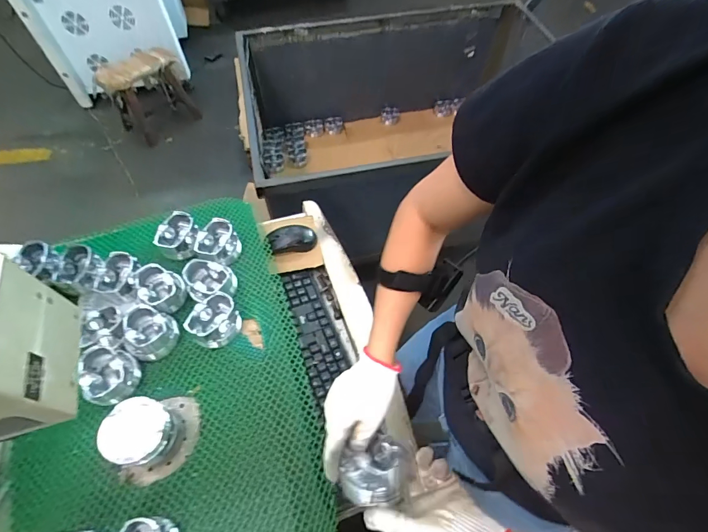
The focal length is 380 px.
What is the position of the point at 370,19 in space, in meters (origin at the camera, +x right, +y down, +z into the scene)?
(0.061, -0.906, 1.395)

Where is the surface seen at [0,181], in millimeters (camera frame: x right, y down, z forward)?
(-1476, -353, 1583)

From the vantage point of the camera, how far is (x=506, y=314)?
269 mm

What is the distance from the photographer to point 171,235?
2.385ft

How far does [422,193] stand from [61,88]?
96.50 inches

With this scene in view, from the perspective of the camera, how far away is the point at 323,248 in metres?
0.817

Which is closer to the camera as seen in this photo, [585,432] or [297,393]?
[585,432]

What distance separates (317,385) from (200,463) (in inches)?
8.54

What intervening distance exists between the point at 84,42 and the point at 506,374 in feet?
7.666

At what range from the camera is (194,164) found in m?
1.861

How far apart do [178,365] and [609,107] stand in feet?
2.104

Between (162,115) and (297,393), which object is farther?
(162,115)

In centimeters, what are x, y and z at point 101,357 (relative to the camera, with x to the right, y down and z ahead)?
(-40.0, 14.5, 60.2)

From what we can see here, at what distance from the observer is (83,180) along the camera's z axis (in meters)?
1.709

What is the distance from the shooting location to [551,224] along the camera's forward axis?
24.8 cm

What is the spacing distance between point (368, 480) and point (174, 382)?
1.147ft

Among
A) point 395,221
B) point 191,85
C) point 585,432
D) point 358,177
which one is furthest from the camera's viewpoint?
point 191,85

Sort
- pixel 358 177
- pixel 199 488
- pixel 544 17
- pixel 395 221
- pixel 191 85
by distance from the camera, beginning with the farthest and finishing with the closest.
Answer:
pixel 191 85 → pixel 544 17 → pixel 358 177 → pixel 199 488 → pixel 395 221

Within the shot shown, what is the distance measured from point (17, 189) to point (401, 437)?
189.7 centimetres

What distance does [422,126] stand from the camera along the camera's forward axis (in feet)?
5.508

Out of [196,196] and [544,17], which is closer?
[544,17]

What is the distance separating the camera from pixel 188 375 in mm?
609

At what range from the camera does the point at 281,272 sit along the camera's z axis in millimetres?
797
